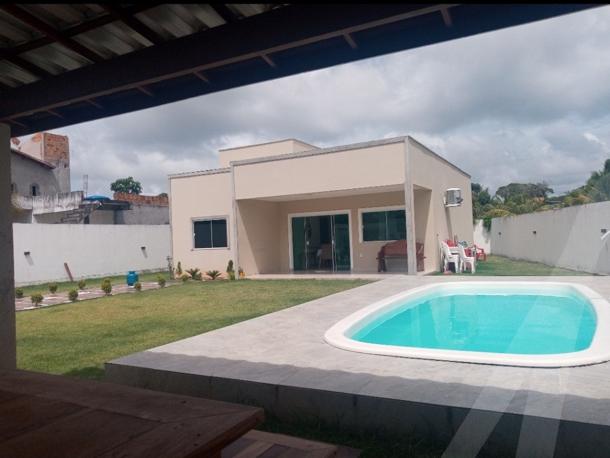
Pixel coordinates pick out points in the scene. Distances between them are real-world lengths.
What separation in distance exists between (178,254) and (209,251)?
1.42 meters

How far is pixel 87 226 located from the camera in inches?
731

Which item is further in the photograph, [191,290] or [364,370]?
[191,290]

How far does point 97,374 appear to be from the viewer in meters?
4.84

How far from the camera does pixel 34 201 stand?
23.9 meters

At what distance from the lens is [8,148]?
420 centimetres

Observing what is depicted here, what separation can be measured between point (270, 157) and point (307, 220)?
10.4 ft

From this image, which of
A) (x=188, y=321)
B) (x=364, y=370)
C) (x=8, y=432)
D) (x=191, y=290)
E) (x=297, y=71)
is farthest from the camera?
(x=191, y=290)

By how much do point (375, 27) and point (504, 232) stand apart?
19315 millimetres

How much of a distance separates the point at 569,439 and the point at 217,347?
338cm

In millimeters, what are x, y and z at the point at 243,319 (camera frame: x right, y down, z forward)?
(-948, 1410, 7422)

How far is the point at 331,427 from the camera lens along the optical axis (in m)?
3.30

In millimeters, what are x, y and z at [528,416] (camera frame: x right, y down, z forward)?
(1294, 1087, 2773)

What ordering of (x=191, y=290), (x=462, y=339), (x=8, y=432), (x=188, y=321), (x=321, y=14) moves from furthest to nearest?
(x=191, y=290), (x=188, y=321), (x=462, y=339), (x=321, y=14), (x=8, y=432)

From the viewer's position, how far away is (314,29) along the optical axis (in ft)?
8.39

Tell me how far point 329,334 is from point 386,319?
243cm

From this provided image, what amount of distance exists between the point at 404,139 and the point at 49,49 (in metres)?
10.3

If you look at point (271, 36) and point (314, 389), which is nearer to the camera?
point (271, 36)

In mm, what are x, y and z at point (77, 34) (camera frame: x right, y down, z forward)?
(-1433, -1223, 3016)

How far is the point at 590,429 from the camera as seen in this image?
8.54 feet

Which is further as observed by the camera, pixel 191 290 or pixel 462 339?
pixel 191 290

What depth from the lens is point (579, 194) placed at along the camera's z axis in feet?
48.0

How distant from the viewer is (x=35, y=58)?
336 centimetres
